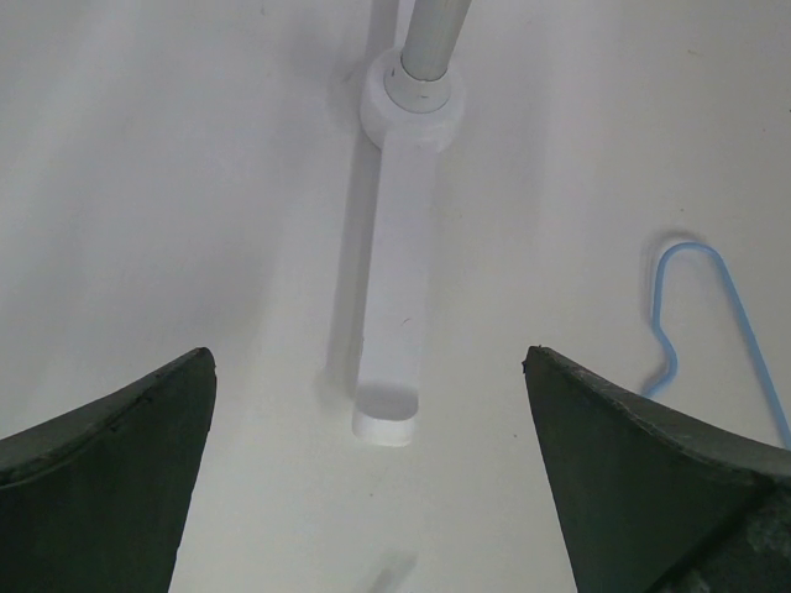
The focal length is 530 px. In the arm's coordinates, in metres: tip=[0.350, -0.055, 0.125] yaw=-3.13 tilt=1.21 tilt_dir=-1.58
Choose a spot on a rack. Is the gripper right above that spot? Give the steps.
Rack: at (399, 247)
Spot straight below the gripper: (360, 404)
Offset right in the picture ≈ 0.020 m
Offset up in the picture ≈ 0.078 m
Picture right, in the arm's axes = (cos(yaw), sin(yaw)) = (cos(-3.13), sin(-3.13)) = (-1.000, -0.012)
Picture up, in the arm's axes = (-sin(yaw), cos(yaw)) = (0.012, -1.000)
Move = offset right · picture right + offset up · picture up = 0.020 · (-1.000, -0.012) + 0.078 · (0.012, -1.000) = (-0.019, -0.078) m
Target = tip + move = (0.350, -0.055) + (-0.019, -0.078) = (0.331, -0.133) m
Distance to move = √((-0.019)² + (-0.078)²) = 0.080 m
Lined up (within 0.02 m)? 0.080 ≥ 0.02, so no
